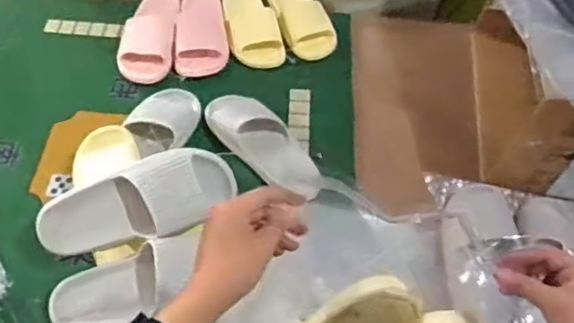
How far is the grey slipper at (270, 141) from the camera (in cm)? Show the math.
Edge pixels: (213, 99), (319, 193)
True size parallel to the image plane ≈ 23.9 cm
Apparent size = sqrt((319 - 213)^2 + (193 - 99)^2) = 142 px
Focal length ≈ 570 px
Distance from the camera = focal length * true size / apparent size = 570 * 23.9 / 142 = 95.9 cm
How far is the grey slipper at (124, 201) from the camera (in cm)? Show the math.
Edge pixels: (43, 246), (229, 165)
True size parallel to the image plane ≈ 29.7 cm
Apparent size = sqrt((229 - 43)^2 + (246 - 165)^2) = 203 px
Distance from the camera = focal length * true size / apparent size = 570 * 29.7 / 203 = 83.4 cm
